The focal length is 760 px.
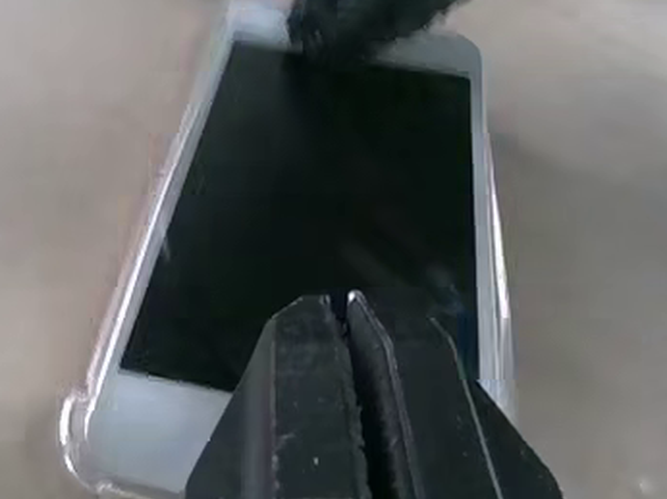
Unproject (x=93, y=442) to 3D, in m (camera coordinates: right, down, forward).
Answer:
(-0.030, 0.024, 0.093)

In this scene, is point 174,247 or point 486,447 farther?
point 174,247

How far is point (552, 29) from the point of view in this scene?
0.201 metres

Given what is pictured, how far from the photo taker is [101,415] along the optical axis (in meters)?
0.095

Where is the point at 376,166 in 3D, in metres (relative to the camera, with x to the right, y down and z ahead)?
(0.008, -0.015, 0.139)

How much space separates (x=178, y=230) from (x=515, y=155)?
0.074m

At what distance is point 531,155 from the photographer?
15.9 cm

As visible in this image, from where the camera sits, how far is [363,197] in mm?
133

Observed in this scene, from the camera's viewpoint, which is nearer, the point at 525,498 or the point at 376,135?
the point at 525,498

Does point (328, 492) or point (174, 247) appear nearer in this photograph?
point (328, 492)

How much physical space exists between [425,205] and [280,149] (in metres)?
0.027

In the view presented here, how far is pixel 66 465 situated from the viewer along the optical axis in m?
0.091

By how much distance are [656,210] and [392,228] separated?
0.062 metres

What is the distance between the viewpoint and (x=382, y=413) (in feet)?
0.222

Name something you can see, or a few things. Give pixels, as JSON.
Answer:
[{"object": "white smartphone", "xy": [301, 201]}, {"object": "clear plastic phone case", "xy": [83, 447]}]

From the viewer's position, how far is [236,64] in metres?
0.149

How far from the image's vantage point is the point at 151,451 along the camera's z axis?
3.66 inches

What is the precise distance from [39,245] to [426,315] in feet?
0.201
